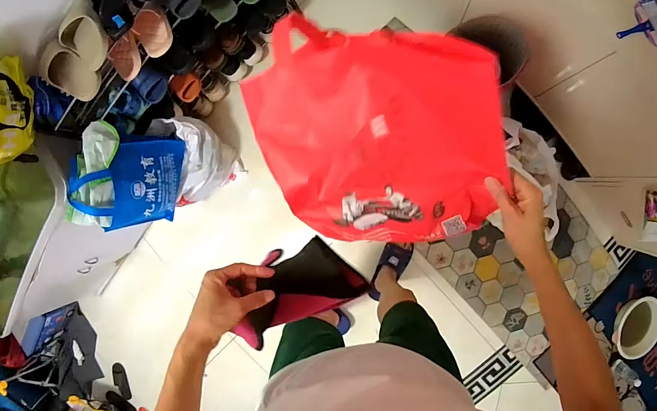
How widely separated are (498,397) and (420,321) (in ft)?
3.249

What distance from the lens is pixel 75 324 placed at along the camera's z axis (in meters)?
1.704

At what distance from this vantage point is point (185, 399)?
0.359 meters

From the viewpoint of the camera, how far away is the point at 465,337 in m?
1.394

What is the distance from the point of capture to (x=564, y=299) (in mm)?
361

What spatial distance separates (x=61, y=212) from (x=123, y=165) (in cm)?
24.0

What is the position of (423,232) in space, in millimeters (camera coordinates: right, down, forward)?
(127, 35, 480)

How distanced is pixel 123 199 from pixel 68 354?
1473 millimetres

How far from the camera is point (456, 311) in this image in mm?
1368

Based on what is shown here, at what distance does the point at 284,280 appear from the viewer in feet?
1.829

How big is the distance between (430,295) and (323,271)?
90.5cm

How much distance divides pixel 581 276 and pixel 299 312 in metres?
1.322

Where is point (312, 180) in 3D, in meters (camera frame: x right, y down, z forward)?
(-0.019, -0.030, 0.455)

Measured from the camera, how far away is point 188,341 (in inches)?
14.95

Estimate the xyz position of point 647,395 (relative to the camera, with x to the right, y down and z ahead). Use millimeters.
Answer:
(1575, 882, 1110)

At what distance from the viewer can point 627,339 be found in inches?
43.12

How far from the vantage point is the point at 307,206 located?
0.491 meters

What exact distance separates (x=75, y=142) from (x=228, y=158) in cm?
63.2
